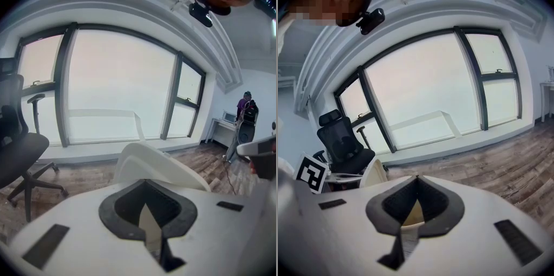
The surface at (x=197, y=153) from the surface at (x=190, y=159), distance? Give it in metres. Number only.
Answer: 0.38
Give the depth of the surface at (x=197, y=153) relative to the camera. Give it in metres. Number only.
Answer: 1.37
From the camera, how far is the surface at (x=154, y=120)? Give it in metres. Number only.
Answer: 1.42
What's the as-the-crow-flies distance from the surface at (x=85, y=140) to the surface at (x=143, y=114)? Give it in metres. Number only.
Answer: 1.00
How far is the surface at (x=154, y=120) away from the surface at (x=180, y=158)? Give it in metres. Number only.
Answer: 0.80
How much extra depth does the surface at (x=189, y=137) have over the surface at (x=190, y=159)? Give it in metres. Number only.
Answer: 0.75
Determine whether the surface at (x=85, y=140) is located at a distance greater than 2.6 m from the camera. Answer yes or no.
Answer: no
